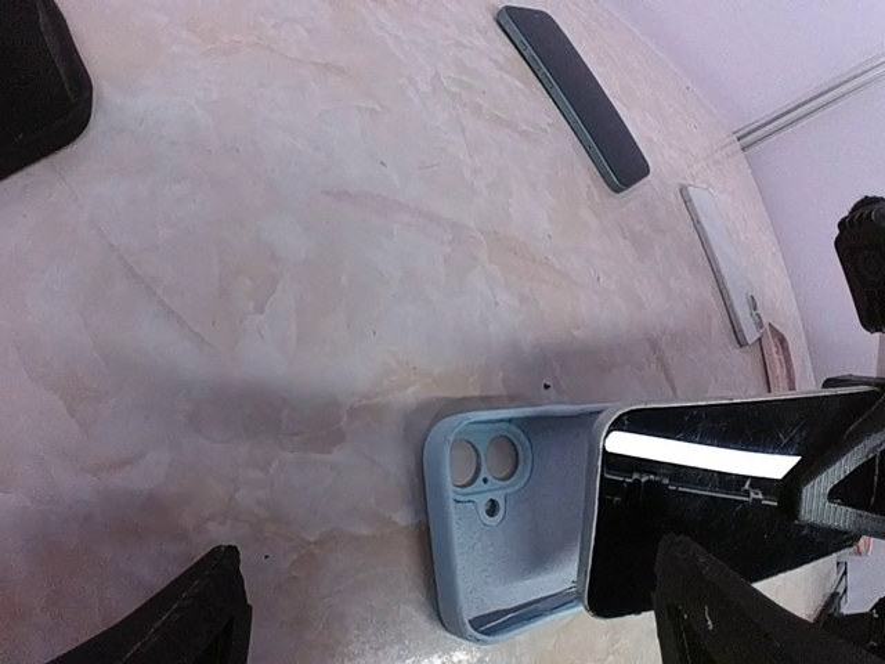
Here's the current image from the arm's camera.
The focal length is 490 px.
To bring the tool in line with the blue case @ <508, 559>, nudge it right.
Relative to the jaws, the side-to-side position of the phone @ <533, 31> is six centimetres to the right.
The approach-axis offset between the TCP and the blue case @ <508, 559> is four centimetres.
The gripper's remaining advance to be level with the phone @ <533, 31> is twenty-eight centimetres.
